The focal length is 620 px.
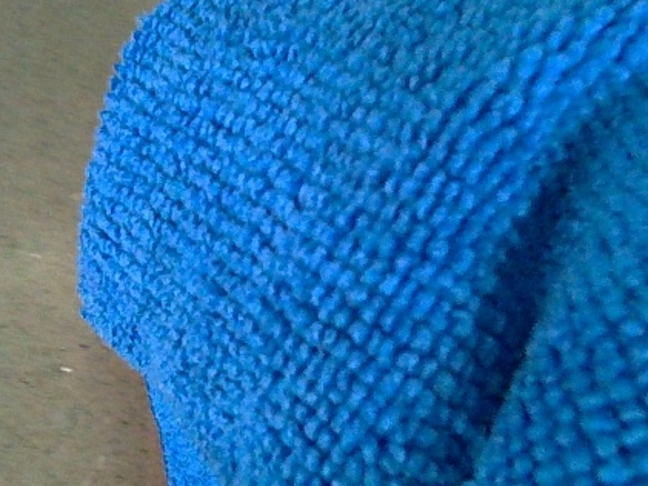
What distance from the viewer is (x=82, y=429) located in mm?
350

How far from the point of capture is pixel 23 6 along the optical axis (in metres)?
0.396

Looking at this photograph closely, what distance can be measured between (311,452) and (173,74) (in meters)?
0.050

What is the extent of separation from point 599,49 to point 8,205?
14.60 inches

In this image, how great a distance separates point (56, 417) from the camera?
13.63 inches

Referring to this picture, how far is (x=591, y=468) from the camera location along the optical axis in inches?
1.96

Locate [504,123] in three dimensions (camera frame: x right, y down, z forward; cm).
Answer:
(1.9, -1.2, 6.4)

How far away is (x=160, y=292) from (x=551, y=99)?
0.050 metres

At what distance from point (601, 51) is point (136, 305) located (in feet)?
0.201

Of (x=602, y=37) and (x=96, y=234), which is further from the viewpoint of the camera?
(x=96, y=234)

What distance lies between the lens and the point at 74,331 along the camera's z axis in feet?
1.183

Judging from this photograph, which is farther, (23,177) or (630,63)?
(23,177)

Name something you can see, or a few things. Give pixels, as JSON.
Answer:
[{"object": "bright royal-blue fluffy terry towel", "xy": [442, 252]}]

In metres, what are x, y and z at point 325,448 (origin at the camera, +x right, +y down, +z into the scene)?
(0.000, 0.021, 0.061)

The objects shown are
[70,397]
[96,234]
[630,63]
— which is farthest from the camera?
[70,397]

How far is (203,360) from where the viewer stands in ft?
0.232

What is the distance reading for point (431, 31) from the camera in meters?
0.070

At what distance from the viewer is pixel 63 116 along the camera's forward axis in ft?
1.274
